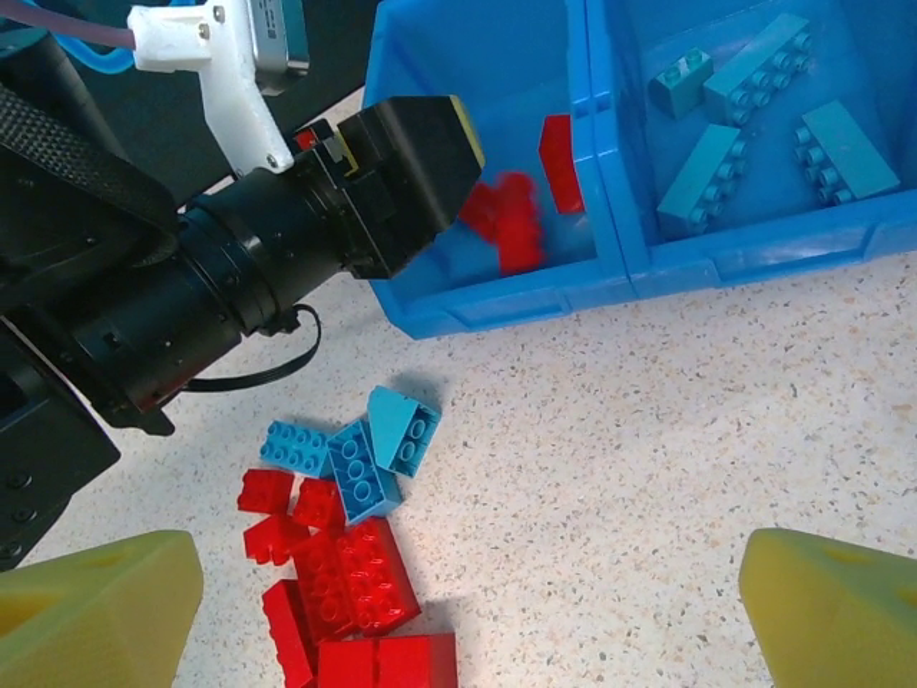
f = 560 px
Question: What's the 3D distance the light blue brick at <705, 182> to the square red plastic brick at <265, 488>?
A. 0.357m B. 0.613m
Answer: A.

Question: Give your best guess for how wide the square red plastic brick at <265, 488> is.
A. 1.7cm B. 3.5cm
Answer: B.

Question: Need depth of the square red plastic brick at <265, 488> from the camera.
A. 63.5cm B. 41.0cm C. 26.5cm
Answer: B.

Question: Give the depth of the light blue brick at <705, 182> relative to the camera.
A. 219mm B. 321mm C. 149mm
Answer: B.

